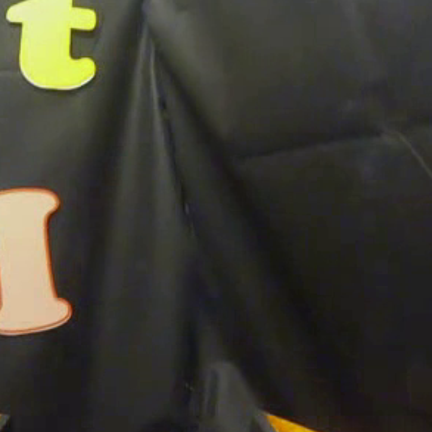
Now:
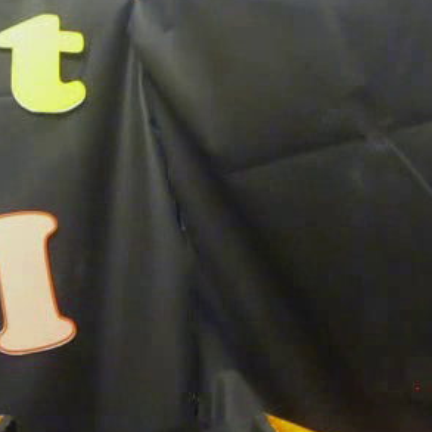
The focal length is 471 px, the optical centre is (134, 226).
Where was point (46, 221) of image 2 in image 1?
[47, 200]
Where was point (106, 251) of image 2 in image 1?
[108, 233]
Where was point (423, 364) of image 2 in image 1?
[422, 370]
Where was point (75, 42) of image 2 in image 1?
[87, 18]
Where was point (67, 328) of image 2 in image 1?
[62, 309]
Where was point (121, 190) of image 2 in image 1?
[125, 172]
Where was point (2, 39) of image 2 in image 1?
[12, 13]
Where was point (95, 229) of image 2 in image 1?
[97, 210]
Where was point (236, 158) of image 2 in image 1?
[246, 145]
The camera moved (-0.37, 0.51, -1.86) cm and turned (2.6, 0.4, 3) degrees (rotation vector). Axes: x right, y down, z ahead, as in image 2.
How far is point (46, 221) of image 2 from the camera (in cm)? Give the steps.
Match in image 1: (47, 200)
Lens distortion: small
Without the rotation = (47, 200) rotated by (-2.6, -0.4, -3) degrees = (43, 226)
Disparity in y = 226 - 221 = 5 px, too small to triangulate
Depth by eye ≈ 93.9 cm
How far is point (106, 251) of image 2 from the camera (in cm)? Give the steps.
Match in image 1: (108, 233)
Lens distortion: small
Without the rotation = (108, 233) rotated by (-2.6, -0.4, -3) degrees = (106, 256)
Disparity in y = 256 - 251 = 5 px, too small to triangulate
Depth by eye ≈ 98.3 cm
